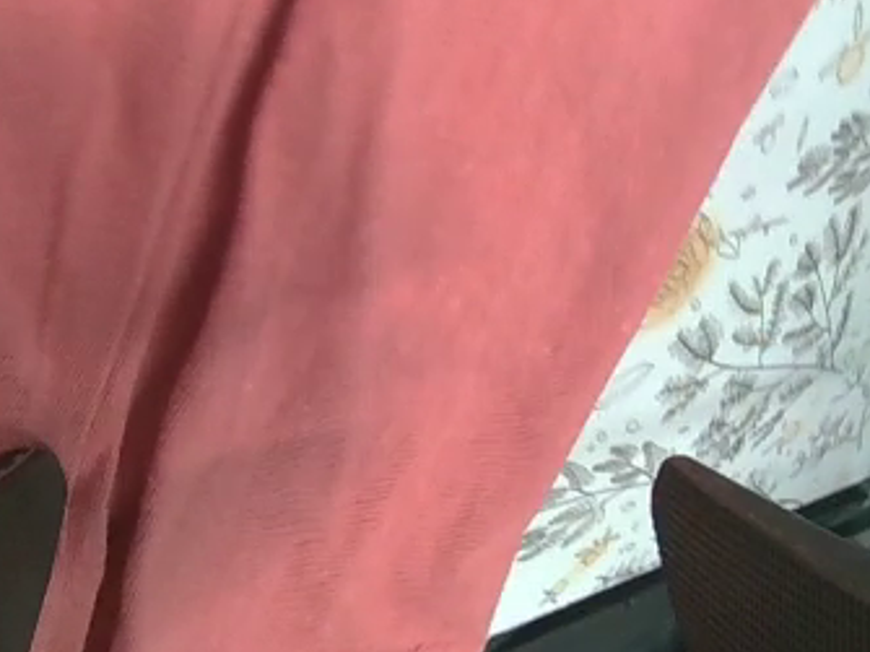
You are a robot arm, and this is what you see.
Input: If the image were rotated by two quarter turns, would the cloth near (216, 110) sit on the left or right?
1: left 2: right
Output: 2
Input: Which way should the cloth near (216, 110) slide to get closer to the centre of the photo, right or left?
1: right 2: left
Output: 1
